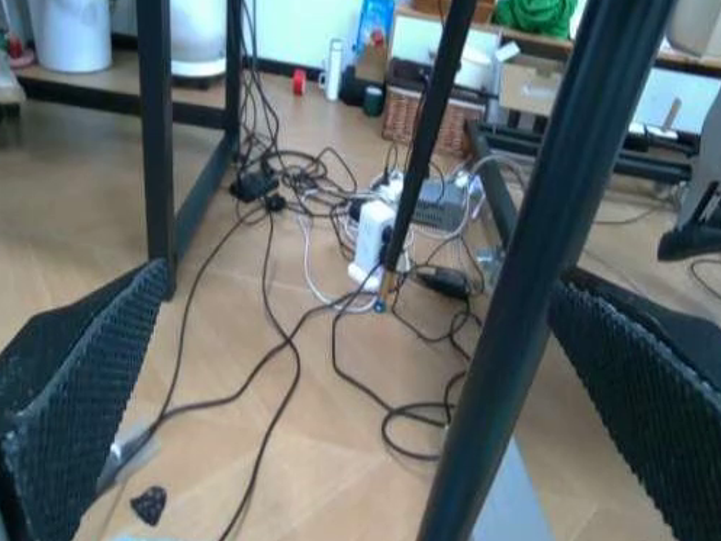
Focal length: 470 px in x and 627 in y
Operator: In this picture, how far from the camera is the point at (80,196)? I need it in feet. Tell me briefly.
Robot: The camera is 4.4 feet from the point at (80,196).
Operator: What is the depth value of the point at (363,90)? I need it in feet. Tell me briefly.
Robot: 7.7 feet.
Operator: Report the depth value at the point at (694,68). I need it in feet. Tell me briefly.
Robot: Roughly 7.5 feet.
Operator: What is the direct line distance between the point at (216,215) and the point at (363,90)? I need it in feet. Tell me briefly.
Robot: Looks like 3.9 feet.
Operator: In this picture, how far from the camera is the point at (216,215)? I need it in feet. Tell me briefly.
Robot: Roughly 4.6 feet.
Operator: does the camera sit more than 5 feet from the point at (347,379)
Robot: Nope
